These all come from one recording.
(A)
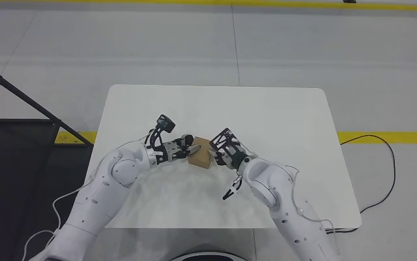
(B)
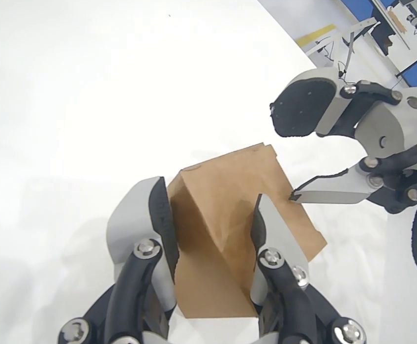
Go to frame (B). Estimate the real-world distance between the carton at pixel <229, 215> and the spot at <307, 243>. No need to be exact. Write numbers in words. Six centimetres
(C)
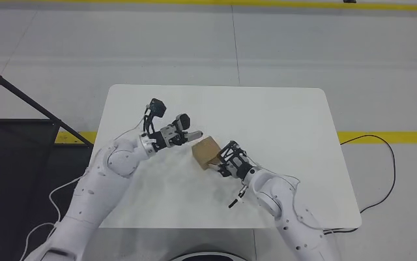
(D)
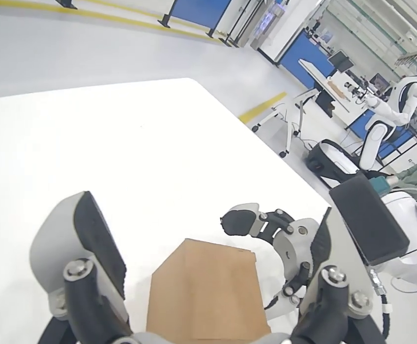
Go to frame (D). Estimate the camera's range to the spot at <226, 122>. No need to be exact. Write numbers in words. Sixty-three centimetres
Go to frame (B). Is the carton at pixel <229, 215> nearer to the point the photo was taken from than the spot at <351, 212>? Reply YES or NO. YES
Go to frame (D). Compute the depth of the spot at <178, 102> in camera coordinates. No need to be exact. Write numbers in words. Fifty-five centimetres
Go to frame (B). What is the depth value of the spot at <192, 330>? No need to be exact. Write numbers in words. Sixteen centimetres
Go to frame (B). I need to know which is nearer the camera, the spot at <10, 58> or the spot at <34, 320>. The spot at <34, 320>
